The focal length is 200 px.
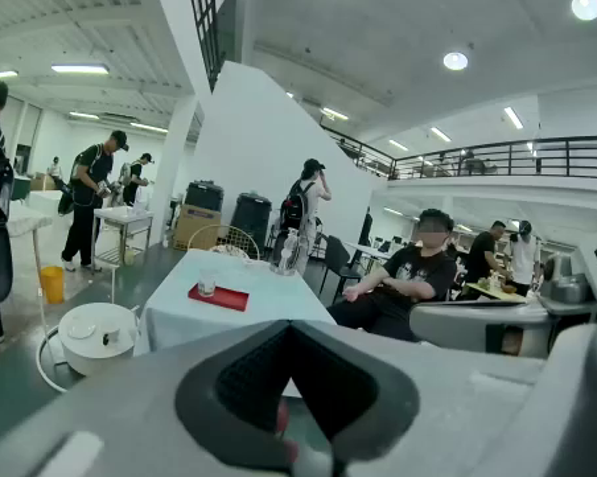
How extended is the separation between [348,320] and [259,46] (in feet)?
24.626

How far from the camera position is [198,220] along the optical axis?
2.668m

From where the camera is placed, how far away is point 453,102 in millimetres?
3782

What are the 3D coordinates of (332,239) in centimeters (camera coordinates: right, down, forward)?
(40.4, 1.8, 237.7)

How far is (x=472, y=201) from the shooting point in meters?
3.629

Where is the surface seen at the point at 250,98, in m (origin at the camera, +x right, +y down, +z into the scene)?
(-0.919, -2.724, 3.281)

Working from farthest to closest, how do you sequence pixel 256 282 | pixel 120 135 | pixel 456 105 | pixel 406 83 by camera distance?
pixel 406 83 > pixel 456 105 > pixel 120 135 > pixel 256 282

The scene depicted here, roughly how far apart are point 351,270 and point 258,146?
2.775 metres

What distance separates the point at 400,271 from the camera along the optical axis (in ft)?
4.114

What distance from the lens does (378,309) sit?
1151 mm

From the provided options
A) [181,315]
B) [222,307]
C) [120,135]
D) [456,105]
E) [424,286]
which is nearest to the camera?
[181,315]

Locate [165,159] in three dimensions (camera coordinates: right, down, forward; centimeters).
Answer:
(-191.9, -113.0, 240.7)

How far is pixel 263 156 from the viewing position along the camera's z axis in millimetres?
3563

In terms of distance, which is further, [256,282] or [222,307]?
[256,282]

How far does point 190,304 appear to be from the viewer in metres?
0.547

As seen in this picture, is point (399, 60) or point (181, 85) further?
point (399, 60)

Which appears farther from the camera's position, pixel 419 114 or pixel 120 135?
pixel 419 114

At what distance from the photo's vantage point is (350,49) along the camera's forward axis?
401.6cm

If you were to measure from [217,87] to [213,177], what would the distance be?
1.828 metres

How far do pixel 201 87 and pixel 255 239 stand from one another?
8.600ft

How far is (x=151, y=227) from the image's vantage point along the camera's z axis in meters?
2.440

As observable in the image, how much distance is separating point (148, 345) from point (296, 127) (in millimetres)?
4108

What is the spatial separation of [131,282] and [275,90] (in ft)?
13.286
